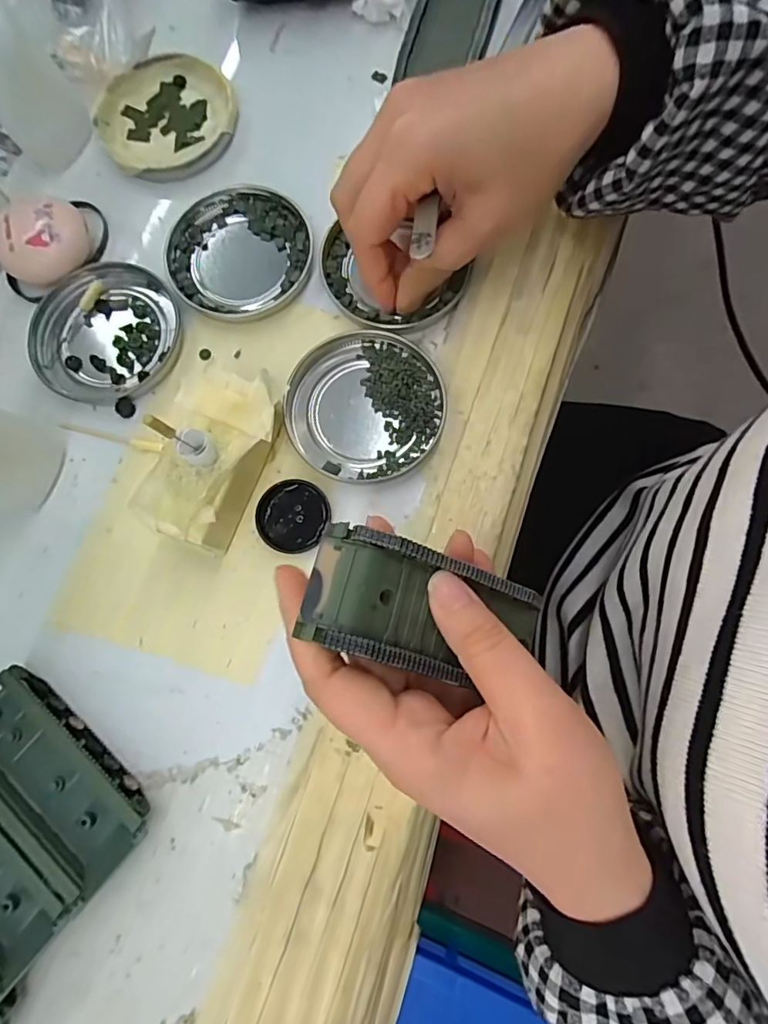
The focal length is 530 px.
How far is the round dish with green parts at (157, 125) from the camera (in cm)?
30.8
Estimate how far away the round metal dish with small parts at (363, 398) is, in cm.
26.7
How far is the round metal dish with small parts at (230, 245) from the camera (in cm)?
28.9
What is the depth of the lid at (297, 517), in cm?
25.7
